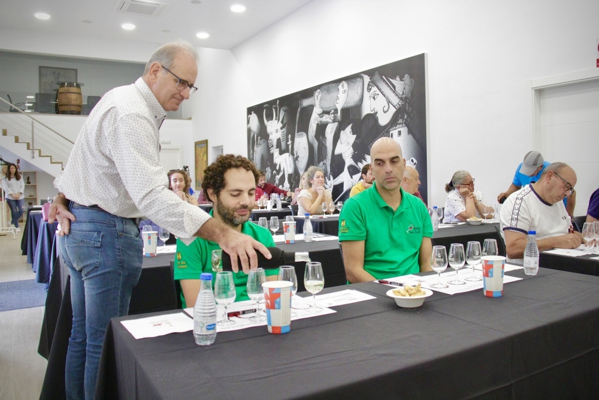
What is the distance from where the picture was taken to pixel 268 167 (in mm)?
9883

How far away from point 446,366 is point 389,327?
26 cm

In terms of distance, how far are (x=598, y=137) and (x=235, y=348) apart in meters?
4.82

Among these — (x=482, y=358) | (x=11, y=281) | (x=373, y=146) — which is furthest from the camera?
(x=11, y=281)

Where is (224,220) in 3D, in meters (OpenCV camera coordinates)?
(-0.32, 0.09, 2.01)

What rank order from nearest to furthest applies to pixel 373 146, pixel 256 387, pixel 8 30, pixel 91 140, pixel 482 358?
1. pixel 256 387
2. pixel 482 358
3. pixel 91 140
4. pixel 373 146
5. pixel 8 30

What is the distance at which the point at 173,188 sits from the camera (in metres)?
4.52

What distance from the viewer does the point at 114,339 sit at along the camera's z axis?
1.42 m

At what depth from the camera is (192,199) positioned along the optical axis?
204 inches

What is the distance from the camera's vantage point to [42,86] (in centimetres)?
1390

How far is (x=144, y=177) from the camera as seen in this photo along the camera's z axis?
5.17 feet

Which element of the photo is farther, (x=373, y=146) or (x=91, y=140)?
(x=373, y=146)

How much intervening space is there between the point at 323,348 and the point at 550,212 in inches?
93.6

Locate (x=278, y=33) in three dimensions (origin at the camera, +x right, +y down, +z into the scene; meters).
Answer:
(-0.43, -3.37, 9.50)

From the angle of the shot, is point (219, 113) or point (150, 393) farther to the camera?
point (219, 113)

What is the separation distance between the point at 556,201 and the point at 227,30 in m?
8.39

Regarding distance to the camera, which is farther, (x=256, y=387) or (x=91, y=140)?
(x=91, y=140)

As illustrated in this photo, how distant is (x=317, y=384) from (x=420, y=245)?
62.8 inches

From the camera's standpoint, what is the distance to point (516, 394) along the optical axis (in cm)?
133

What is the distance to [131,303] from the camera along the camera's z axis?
102 inches

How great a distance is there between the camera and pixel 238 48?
11.0m

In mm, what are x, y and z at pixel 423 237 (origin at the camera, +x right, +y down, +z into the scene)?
(672, 204, 2535)

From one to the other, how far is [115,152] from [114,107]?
0.17m
